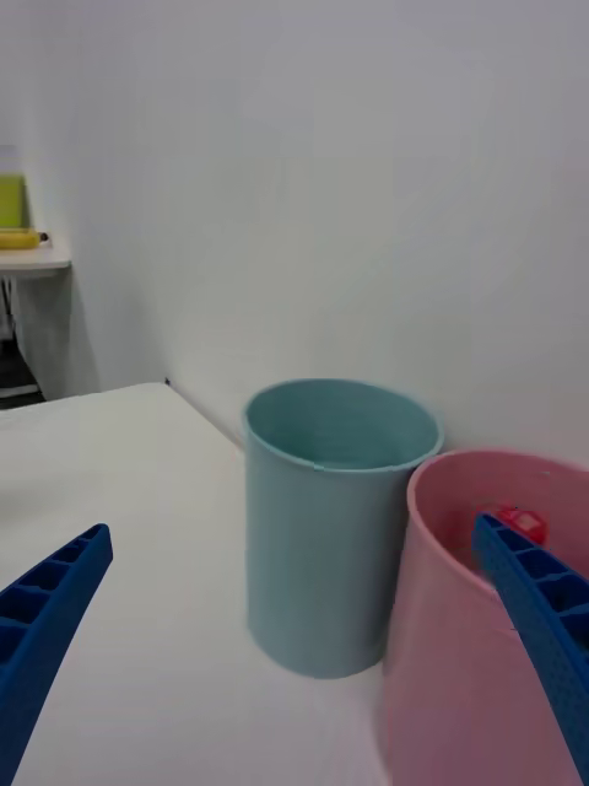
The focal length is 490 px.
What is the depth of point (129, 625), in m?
0.456
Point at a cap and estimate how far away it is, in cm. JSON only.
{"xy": [524, 521], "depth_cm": 31.3}
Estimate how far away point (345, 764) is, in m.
0.358
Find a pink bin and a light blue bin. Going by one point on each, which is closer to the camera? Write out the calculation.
Pink bin: at (453, 663), depth ≈ 27.2 cm
Light blue bin: at (324, 539), depth ≈ 35.5 cm
Comparison: 27.2 < 35.5
Answer: pink bin
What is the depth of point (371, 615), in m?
0.397
